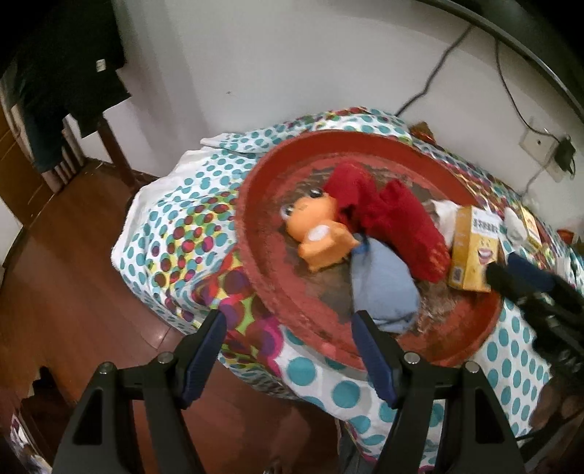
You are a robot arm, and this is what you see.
Estimate the distance that separates the spot at 165,410 and the spot at 248,396. (Unit: mm) No need to be exact. Say it as you would aloud.
Answer:
seven hundred seventy-nine millimetres
Estimate the distance that separates the spot at 306,320 and the spot at 441,206. (Unit: mm) No need to be exact. Say it as you would aloud.
Answer:
one hundred eighty-four millimetres
Estimate the distance that separates the spot at 411,258 and the spot at 391,94. (Unit: mm) No need to be exact. Say it as you would aloud.
Answer:
three hundred ninety-one millimetres
distance from camera to the spot at 272,252 in mm? No need to be exact. Say it as you would aloud.
Answer:
two hundred twenty-one millimetres
